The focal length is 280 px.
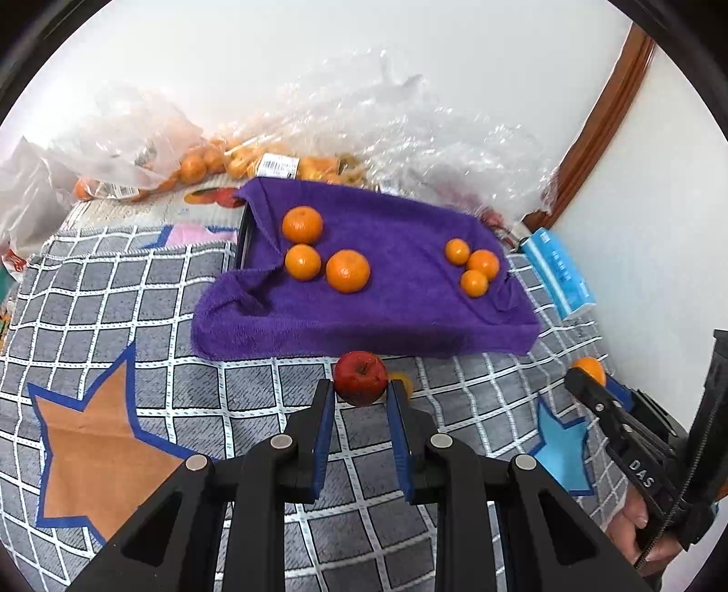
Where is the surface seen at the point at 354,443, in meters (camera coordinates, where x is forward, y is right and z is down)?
(0.181, -0.006, 0.105)

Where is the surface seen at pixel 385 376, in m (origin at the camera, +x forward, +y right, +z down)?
(0.120, 0.010, 0.036)

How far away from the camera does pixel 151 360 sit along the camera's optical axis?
161 mm

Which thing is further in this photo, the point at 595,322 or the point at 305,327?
the point at 595,322

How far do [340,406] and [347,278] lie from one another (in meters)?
0.108

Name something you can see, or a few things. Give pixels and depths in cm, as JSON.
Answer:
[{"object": "purple towel", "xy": [364, 313], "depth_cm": 25.4}, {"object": "small red fruit", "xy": [358, 377], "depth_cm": 11.4}]

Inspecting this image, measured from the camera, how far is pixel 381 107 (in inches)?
13.42

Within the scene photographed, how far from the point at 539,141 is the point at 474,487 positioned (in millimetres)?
688

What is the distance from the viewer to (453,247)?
341 mm

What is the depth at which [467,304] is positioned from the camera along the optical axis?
311 mm

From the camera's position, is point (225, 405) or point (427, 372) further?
point (427, 372)

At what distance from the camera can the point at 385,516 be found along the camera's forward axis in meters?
0.146

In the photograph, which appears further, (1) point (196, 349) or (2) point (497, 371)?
(2) point (497, 371)

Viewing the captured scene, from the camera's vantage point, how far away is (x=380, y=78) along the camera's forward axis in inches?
11.59

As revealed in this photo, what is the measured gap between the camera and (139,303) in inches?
7.27

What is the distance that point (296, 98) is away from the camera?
0.292m

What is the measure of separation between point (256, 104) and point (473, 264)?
368 mm

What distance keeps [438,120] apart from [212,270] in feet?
1.109
